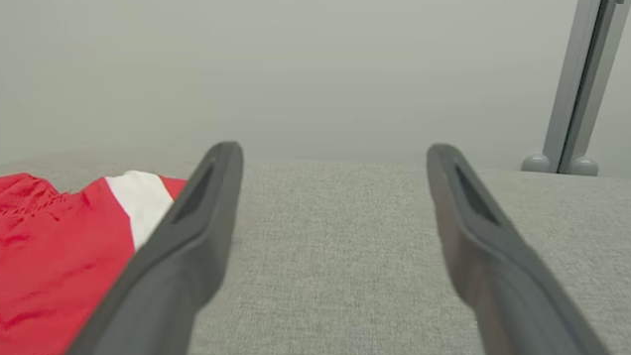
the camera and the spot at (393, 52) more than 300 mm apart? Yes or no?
yes
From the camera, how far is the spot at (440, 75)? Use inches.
26.5 in
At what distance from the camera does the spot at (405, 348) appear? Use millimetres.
259 mm
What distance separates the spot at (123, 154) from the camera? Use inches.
19.2 in
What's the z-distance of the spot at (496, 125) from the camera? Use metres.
0.700 m
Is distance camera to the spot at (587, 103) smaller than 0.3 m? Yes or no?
no
